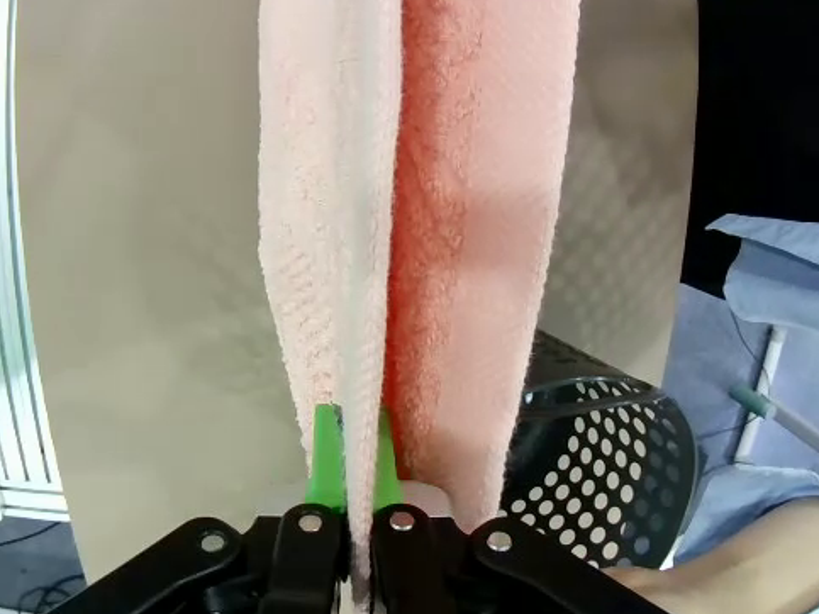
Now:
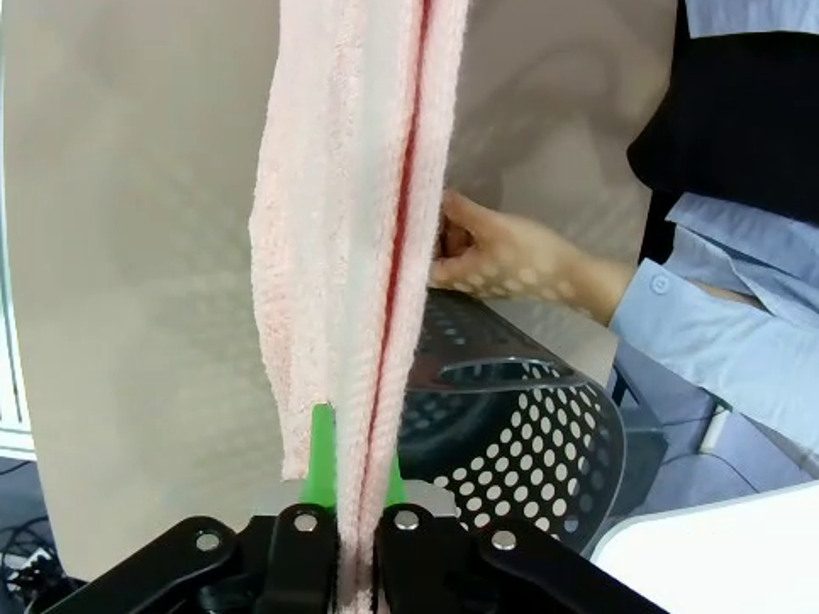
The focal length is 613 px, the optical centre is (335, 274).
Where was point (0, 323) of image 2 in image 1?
[23, 380]
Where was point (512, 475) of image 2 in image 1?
[575, 502]
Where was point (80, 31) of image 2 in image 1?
[94, 66]
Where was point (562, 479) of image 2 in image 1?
[628, 500]
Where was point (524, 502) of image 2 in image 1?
[590, 529]
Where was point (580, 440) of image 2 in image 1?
[646, 458]
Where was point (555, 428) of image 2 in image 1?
[617, 449]
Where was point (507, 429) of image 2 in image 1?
[565, 456]
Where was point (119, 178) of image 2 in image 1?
[144, 220]
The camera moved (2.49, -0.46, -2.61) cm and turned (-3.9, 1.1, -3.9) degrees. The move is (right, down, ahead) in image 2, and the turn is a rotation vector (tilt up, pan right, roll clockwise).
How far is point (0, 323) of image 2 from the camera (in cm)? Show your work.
Same point in image 1: (23, 380)
Lens distortion: too large to triangulate
Estimated depth ≈ 66.7 cm
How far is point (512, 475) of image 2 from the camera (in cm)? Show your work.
Same point in image 1: (575, 502)
Lens distortion: too large to triangulate
Estimated depth ≈ 52.5 cm
